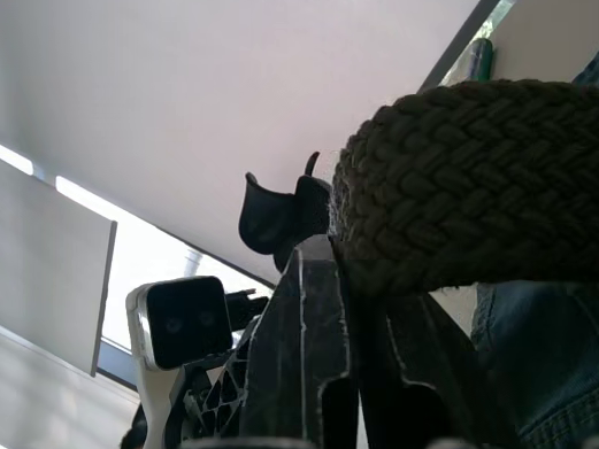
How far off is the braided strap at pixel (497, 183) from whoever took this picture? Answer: That's 6.9 cm.
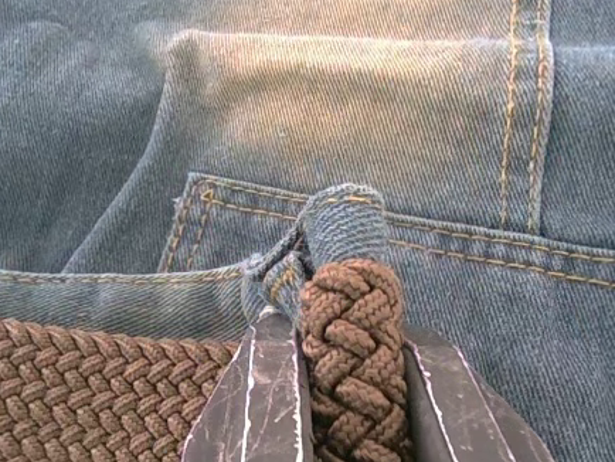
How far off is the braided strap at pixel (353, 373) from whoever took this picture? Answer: That's 7.4 cm.
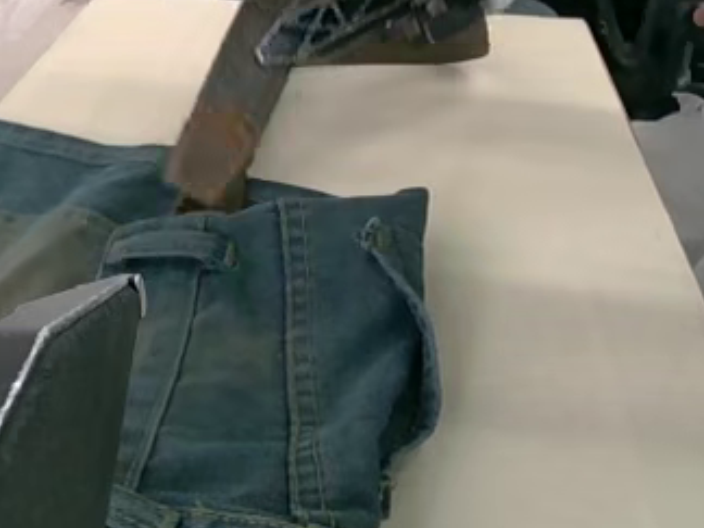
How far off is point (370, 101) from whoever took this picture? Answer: That's 51.8 cm.
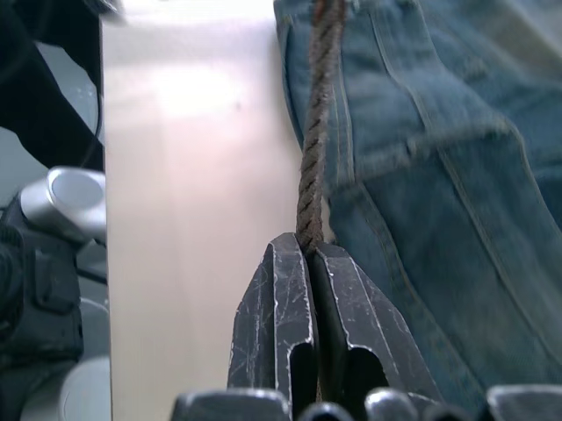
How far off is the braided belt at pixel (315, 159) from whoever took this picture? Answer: That's 9.1 cm.
